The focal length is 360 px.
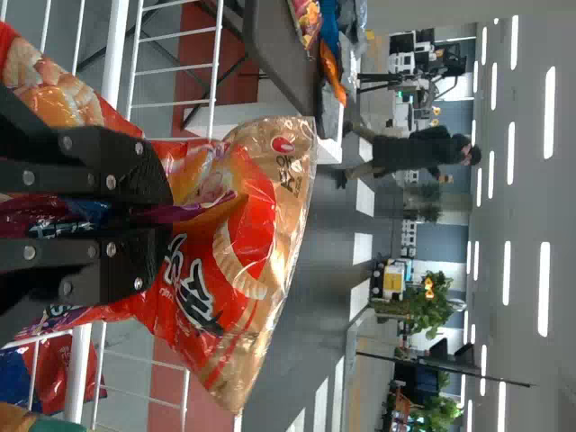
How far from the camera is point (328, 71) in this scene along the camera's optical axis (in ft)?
4.332

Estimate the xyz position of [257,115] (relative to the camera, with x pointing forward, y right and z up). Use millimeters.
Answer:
(1654, -159, 459)

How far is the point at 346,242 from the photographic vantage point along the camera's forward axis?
17.492 feet

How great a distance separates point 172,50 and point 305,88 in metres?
0.844

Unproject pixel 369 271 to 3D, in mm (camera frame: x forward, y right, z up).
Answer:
(6815, 1485, -1105)

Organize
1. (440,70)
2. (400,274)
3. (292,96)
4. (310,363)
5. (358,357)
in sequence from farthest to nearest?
1. (400,274)
2. (358,357)
3. (310,363)
4. (440,70)
5. (292,96)

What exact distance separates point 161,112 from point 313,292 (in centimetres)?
296.3

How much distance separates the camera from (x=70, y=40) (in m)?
1.256

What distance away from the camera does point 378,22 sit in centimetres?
197.1

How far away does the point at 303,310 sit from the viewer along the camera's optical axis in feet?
12.762

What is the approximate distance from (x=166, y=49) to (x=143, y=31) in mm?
142

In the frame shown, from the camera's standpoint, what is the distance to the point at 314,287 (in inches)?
163.46

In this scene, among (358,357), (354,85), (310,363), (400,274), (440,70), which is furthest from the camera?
(400,274)

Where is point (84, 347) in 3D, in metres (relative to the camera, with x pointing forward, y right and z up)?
(0.269, -0.159, -0.103)

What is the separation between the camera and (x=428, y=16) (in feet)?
6.100

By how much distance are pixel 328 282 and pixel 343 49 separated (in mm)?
3643

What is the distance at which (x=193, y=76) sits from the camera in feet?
5.884

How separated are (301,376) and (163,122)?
126.38 inches

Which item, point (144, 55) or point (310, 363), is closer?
point (144, 55)

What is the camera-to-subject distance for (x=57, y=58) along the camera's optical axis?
1.220 m

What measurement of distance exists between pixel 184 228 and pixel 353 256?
5670 millimetres

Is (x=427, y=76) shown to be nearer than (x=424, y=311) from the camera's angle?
Yes

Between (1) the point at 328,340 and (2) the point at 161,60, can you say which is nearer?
(2) the point at 161,60
